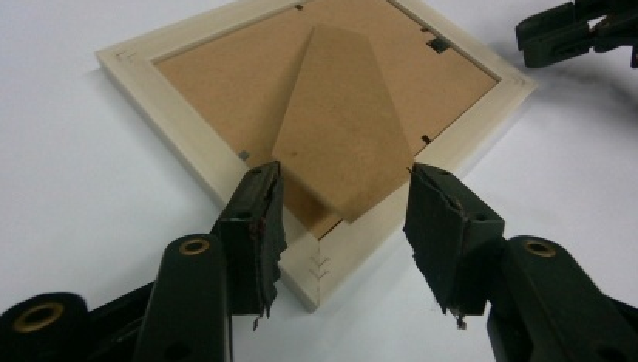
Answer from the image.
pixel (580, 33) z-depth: 245 mm.
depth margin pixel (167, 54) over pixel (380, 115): 49 mm.
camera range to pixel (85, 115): 203 mm.
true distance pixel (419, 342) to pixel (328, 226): 75 mm.
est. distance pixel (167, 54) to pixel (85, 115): 63 mm.
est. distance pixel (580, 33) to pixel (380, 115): 191 mm.
